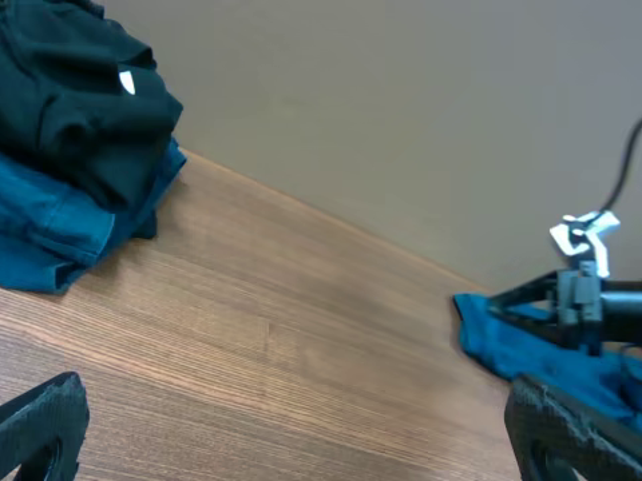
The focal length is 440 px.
**Quick one: depth of point <134, 22>? Measure in meters.**
Close to 0.500 m.

**Point <187, 39> and point <19, 217>: which is further from the camera?**
Probably point <187, 39>.

**Estimate the camera's range to point <186, 437>. Measure in meters.**
0.260 m from the camera.

**Tell me how far into the scene point <337, 319> sits, measured from the camera. Measure in meters.**
It's about 0.444 m away.

**Which is nearest the camera out of point <44, 132> and point <327, 99>?**
Point <44, 132> is nearer.

**Please give distance of point <186, 437> from point <327, 99>. Measure in meters.**
Close to 0.437 m.

**dist point <19, 217> to point <134, 22>? Measure in meters.**
Close to 0.331 m.

